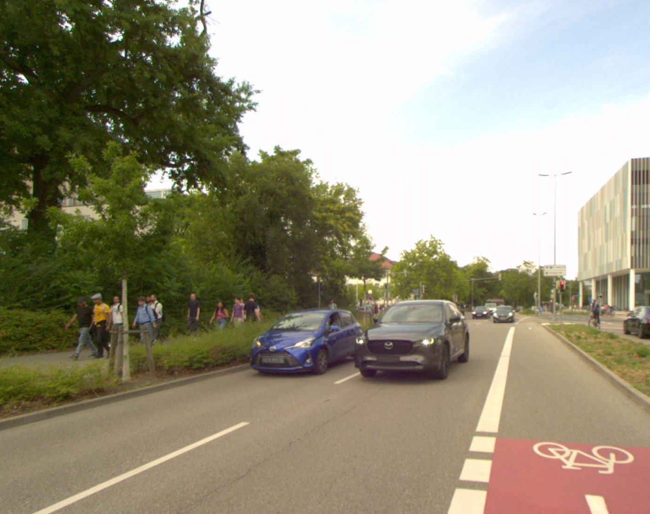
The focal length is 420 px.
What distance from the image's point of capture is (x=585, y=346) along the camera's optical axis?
42.6 feet

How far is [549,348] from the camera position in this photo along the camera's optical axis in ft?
44.2

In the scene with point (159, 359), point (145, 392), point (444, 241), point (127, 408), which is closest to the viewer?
point (127, 408)

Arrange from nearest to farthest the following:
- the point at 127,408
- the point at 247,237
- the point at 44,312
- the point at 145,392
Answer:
the point at 127,408
the point at 145,392
the point at 44,312
the point at 247,237

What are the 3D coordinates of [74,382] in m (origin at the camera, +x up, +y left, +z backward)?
(-2.09, 4.05, -7.34)

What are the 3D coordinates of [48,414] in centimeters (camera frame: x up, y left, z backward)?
(-250, 428, -700)

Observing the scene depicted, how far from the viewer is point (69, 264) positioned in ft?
50.0

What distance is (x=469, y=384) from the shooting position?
8.17 metres

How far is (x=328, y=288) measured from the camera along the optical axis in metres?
33.4

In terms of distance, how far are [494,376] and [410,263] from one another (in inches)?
2238

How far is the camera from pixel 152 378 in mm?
9038

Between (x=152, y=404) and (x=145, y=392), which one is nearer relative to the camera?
(x=152, y=404)

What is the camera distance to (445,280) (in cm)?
6202

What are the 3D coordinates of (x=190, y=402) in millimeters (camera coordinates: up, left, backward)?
(-2668, 2413, -7850)

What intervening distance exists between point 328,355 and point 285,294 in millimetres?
16855

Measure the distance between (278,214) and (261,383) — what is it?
765 inches

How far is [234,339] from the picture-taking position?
11.3m

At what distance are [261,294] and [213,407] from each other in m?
17.2

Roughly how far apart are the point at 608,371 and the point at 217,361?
345 inches

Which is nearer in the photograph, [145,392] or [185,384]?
[145,392]

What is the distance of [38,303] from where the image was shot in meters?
13.6

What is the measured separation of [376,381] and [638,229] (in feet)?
275
